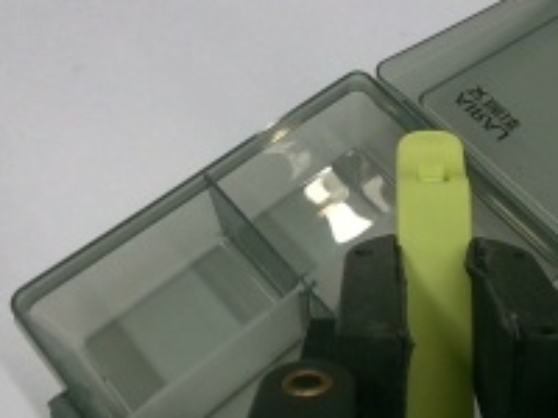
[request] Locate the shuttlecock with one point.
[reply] I don't see a shuttlecock.
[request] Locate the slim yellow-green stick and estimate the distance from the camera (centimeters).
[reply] (436, 296), 9.0 centimetres
